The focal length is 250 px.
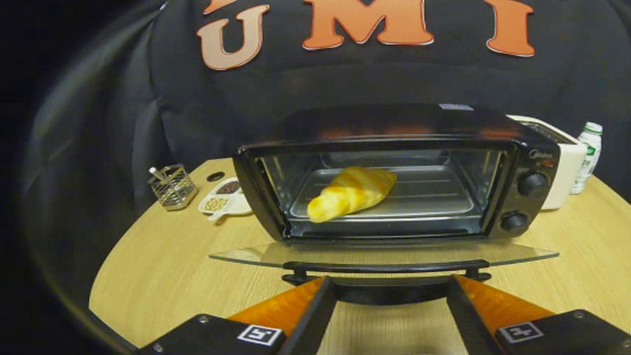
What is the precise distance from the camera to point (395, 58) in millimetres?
642

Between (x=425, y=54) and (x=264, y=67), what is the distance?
504 mm

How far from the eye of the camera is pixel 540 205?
204 mm

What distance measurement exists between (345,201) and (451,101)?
22.97 inches

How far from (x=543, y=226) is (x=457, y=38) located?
0.621 meters

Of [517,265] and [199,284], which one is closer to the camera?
[517,265]

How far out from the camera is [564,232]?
0.254 meters

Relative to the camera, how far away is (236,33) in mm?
716

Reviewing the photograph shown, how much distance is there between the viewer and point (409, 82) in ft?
2.205

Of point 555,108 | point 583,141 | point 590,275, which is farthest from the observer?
point 555,108

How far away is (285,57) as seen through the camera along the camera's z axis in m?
0.731

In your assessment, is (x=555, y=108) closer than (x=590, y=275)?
No

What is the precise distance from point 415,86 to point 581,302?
730mm

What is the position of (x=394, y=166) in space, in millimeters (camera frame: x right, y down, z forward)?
(138, -24, 432)

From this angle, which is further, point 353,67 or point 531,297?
point 353,67

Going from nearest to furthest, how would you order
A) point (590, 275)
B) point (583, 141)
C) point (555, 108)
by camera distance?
point (590, 275) → point (583, 141) → point (555, 108)

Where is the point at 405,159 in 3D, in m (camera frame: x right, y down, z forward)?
(0.160, -0.037, 0.435)

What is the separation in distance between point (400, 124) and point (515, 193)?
161mm

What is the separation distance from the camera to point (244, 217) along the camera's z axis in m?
0.506

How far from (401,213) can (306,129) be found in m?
0.173

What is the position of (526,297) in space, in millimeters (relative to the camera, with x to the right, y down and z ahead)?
(245, 170, 197)

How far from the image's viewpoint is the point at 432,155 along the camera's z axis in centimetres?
41.9

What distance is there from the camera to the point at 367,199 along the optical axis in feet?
1.054
